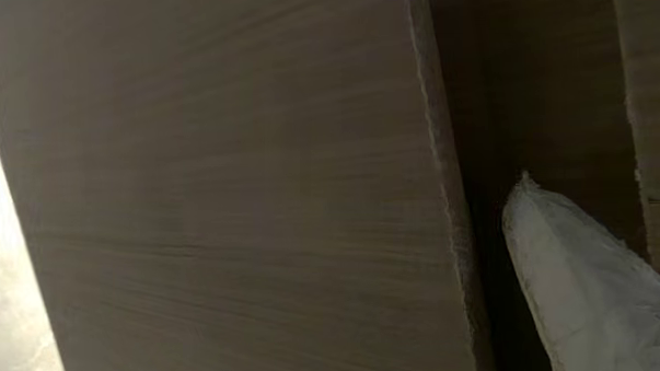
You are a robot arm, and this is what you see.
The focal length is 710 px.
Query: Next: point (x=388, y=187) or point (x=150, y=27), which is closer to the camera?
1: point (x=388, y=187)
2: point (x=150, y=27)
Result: 1
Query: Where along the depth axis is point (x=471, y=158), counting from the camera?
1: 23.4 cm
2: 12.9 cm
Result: 2
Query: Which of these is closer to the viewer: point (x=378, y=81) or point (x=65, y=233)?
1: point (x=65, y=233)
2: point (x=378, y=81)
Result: 2
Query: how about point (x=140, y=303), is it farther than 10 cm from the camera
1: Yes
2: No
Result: 1
